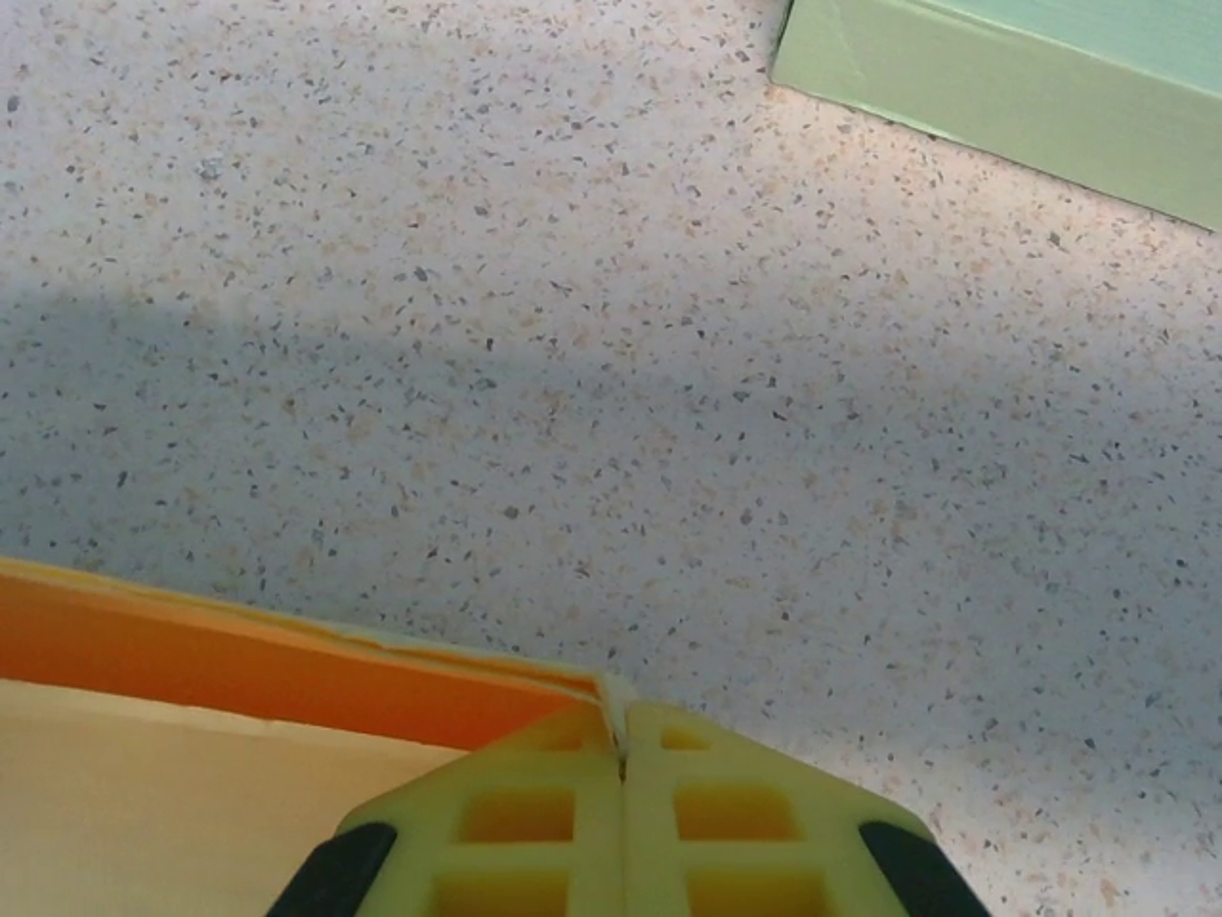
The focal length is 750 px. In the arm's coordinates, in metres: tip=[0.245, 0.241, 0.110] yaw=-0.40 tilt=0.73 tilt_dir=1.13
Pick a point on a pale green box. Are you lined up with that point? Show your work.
Pale green box: at (1096, 94)
Spot straight below the gripper: (609, 710)
Error right in the image ≈ 0.131 m
Error up in the image ≈ 0.158 m
Image right, in the arm's axes = (cos(yaw), sin(yaw)) = (cos(-0.40), sin(-0.40)) = (0.921, -0.389)
Image up, in the arm's axes = (-sin(yaw), cos(yaw)) = (0.389, 0.921)
Move = error right * image right + error up * image up = 0.131 * (0.921, -0.389) + 0.158 * (0.389, 0.921) = (0.182, 0.095) m
Target = tip + move = (0.245, 0.241) + (0.182, 0.095) = (0.427, 0.336) m
Distance to move = sqrt(0.182^2 + 0.095^2) = 0.205 m
Lined up (within 0.02 m)? 0.205 >= 0.02, so no
